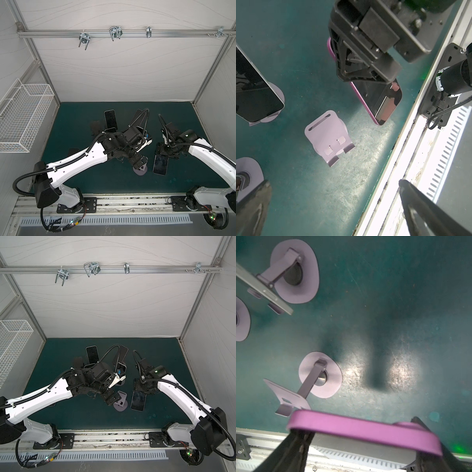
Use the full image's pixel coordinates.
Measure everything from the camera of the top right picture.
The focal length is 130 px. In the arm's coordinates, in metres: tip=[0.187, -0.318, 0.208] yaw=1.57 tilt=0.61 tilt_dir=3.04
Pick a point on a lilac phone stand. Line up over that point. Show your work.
Lilac phone stand: at (327, 136)
Going straight down, the gripper lands at: (327, 156)
Error right in the image ≈ 0.000 m
Error up in the image ≈ 0.032 m
Image right, in the arm's axes = (cos(yaw), sin(yaw)) = (cos(1.57), sin(1.57)) = (0.001, 1.000)
Image up, in the arm's axes = (-sin(yaw), cos(yaw)) = (-1.000, 0.001)
Move = error right · image right + error up · image up = 0.000 · (0.001, 1.000) + 0.032 · (-1.000, 0.001) = (-0.032, 0.000) m
New position = tip + move = (0.187, -0.318) + (-0.032, 0.000) = (0.155, -0.318) m
Length of the move = √((-0.032)² + 0.000²) = 0.032 m
Lined up already (within 0.02 m)? 0.032 ≥ 0.02, so no
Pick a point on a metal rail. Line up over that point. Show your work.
Metal rail: at (414, 143)
Going straight down, the gripper lands at: (327, 156)
Error right in the image ≈ 0.204 m
Error up in the image ≈ 0.015 m
Image right, in the arm's axes = (cos(yaw), sin(yaw)) = (cos(1.57), sin(1.57)) = (0.001, 1.000)
Image up, in the arm's axes = (-sin(yaw), cos(yaw)) = (-1.000, 0.001)
Move = error right · image right + error up · image up = 0.204 · (0.001, 1.000) + 0.015 · (-1.000, 0.001) = (-0.015, 0.204) m
New position = tip + move = (0.187, -0.318) + (-0.015, 0.204) = (0.172, -0.114) m
Length of the move = √((-0.015)² + 0.204²) = 0.205 m
Lined up already (within 0.02 m)? 0.205 ≥ 0.02, so no
